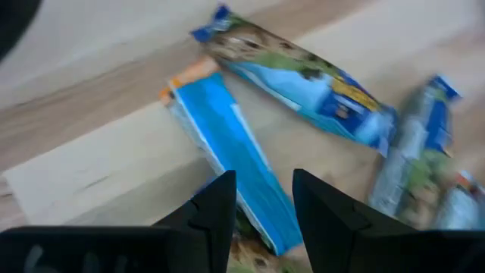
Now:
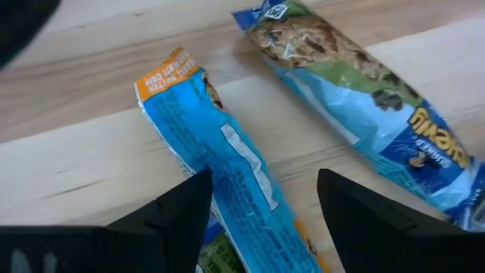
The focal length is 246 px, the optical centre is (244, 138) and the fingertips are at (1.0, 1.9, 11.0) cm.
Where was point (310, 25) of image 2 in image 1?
[246, 31]
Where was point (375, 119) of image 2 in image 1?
[306, 88]
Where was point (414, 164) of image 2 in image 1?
[343, 116]
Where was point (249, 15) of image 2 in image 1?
[204, 31]
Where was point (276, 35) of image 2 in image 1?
[225, 42]
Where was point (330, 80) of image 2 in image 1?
[267, 66]
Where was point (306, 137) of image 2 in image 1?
[263, 111]
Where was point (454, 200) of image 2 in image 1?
[373, 135]
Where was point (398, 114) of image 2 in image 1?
[322, 82]
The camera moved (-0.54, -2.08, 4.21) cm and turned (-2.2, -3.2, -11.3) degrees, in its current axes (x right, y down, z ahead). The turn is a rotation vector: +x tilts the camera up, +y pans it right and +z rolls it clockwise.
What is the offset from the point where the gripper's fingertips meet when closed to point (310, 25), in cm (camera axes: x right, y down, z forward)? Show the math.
In image 1: (246, 31)
Lens distortion: small
Corrected for the turn = (246, 31) rotated by (2.2, 3.2, 11.3) degrees = (282, 23)
Shift in x = 282 - 310 = -28 px
Pixels from centre = 282 - 244 = 38 px
Depth = (focal length * move right - pixels from centre * move ahead) / shift = (246 * (-0.54) - 38 * 4.21) / (-28) = (-132.84 - 159.98) / (-28) = -292.82 / (-28) = 10.5 cm
Right of the camera = (x - centre x) * depth / focal length = (310 - 244) * 10.5 / 246 = 2.8 cm
Down from the camera = (y - centre y) * depth / focal length = (25 - 138) * 10.5 / 246 = -4.8 cm
From the fingertips = (right, down, depth) - fingertips = (2.8, -4.8, 10.5) - (1.0, 1.9, 11.0) = (1.8, -6.7, -0.5) cm
Between the fingers? no
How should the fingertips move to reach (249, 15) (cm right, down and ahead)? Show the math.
In image 1: (204, 31)
Lens distortion: small
Corrected for the turn = (204, 31) rotated by (2.2, 3.2, 11.3) degrees = (240, 16)
Shift in x = 240 - 249 = -9 px, too small to triangulate
Depth by eye ≈ 11.0 cm
Right of the camera = (x - centre x) * depth / focal length = (249 - 244) * 11.0 / 246 = 0.2 cm
Down from the camera = (y - centre y) * depth / focal length = (15 - 138) * 11.0 / 246 = -5.5 cm
From the fingertips = (right, down, depth) - fingertips = (0.2, -5.5, 11.0) - (1.0, 1.9, 11.0) = (-0.8, -7.4, 0.0) cm
Between the fingers? no
